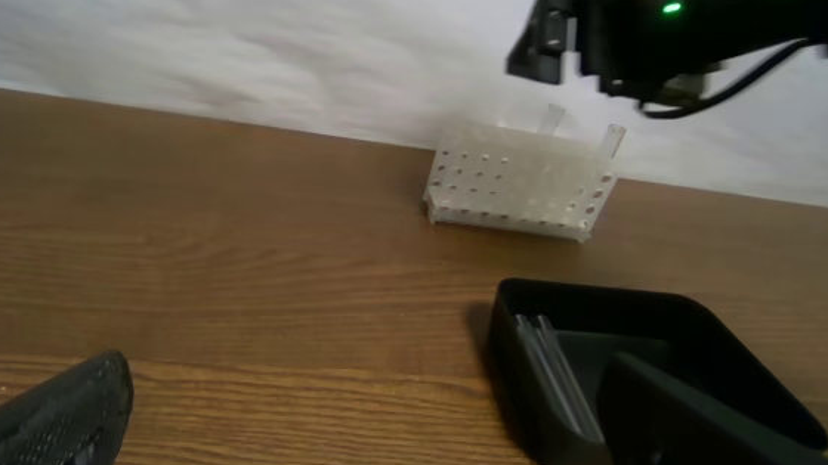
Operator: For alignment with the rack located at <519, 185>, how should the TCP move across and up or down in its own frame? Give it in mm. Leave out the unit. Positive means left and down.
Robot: -149, 123
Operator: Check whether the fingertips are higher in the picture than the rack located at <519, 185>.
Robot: no
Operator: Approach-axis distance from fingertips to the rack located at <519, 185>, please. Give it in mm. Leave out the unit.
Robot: 377
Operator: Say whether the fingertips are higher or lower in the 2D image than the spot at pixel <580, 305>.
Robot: lower
